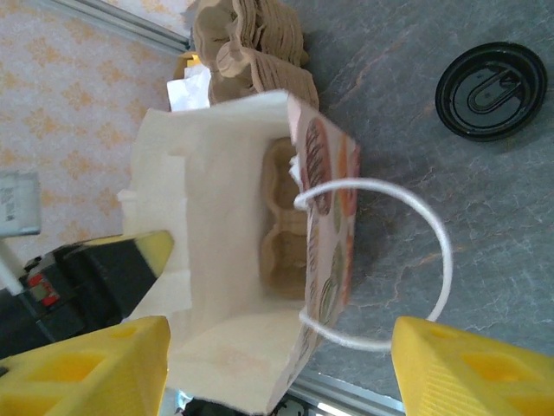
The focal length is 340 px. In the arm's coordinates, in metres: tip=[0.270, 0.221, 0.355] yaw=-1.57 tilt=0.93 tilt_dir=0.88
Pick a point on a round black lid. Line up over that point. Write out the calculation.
Round black lid: at (491, 91)
Going straight down, the gripper lands at: (531, 260)
Gap right in the picture ≈ -0.017 m
Gap up in the picture ≈ 0.165 m
Picture right, in the arm's axes = (cos(yaw), sin(yaw)) = (cos(-1.57), sin(-1.57)) = (0.001, -1.000)
Picture up, in the arm's axes = (-sin(yaw), cos(yaw)) = (1.000, 0.001)
Move = gap right × picture right + gap up × picture up = -0.017 × (0.001, -1.000) + 0.165 × (1.000, 0.001) = (0.165, 0.017) m
New position = tip + move = (0.270, 0.221) + (0.165, 0.017) = (0.435, 0.238) m
Distance to move = √(0.165² + 0.017²) = 0.166 m
Already lined up (within 0.02 m)? 0.166 ≥ 0.02, so no
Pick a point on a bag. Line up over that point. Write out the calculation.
Bag: at (223, 147)
Going straight down, the gripper lands at: (531, 260)
Gap right in the picture ≈ -0.194 m
Gap up in the picture ≈ 0.107 m
Picture right, in the arm's axes = (cos(yaw), sin(yaw)) = (cos(-1.57), sin(-1.57)) = (0.001, -1.000)
Picture up, in the arm's axes = (-sin(yaw), cos(yaw)) = (1.000, 0.001)
Move = gap right × picture right + gap up × picture up = -0.194 × (0.001, -1.000) + 0.107 × (1.000, 0.001) = (0.107, 0.194) m
New position = tip + move = (0.270, 0.221) + (0.107, 0.194) = (0.377, 0.415) m
Distance to move = √(0.107² + 0.194²) = 0.222 m
Already lined up (within 0.02 m)? 0.222 ≥ 0.02, so no
